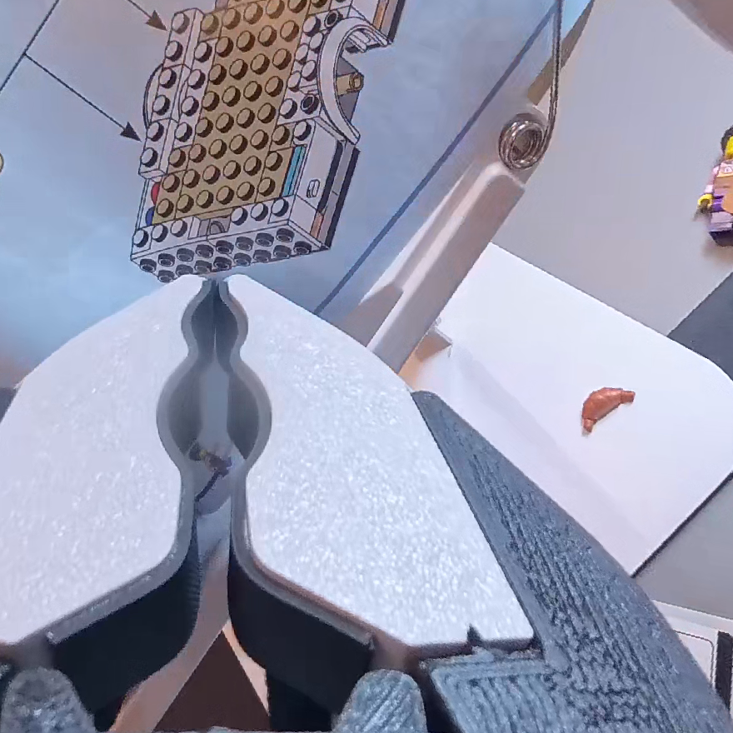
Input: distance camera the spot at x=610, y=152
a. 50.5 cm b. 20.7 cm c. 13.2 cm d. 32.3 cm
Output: d. 32.3 cm
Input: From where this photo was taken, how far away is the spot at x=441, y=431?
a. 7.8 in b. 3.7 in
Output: b. 3.7 in
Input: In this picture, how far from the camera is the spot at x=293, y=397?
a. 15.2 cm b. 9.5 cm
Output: b. 9.5 cm
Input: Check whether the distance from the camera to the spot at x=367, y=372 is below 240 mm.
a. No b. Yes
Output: b. Yes
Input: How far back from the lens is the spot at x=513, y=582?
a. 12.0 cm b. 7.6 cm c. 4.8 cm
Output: b. 7.6 cm
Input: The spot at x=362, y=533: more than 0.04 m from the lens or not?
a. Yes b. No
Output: a. Yes
